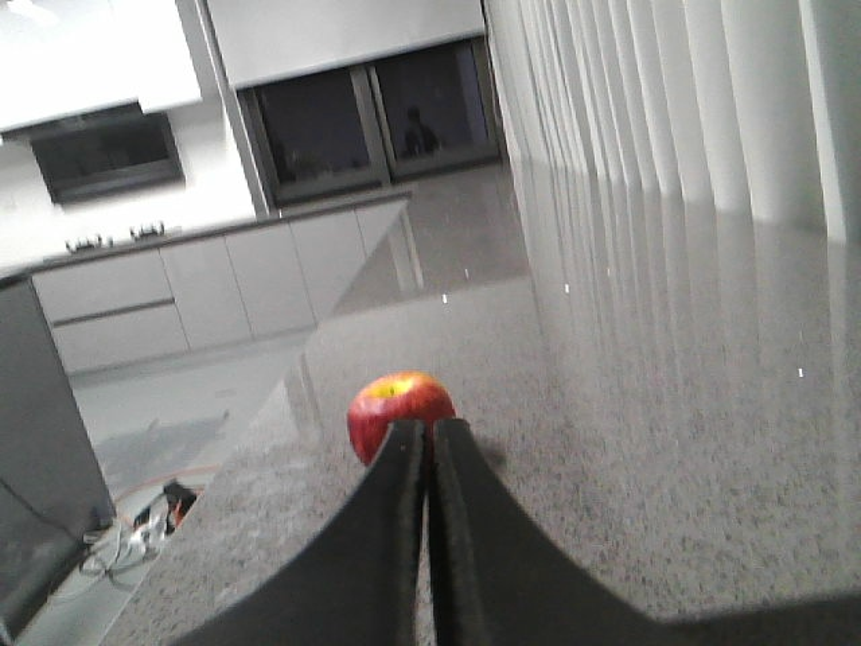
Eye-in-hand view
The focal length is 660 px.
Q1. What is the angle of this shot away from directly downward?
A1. 75 degrees

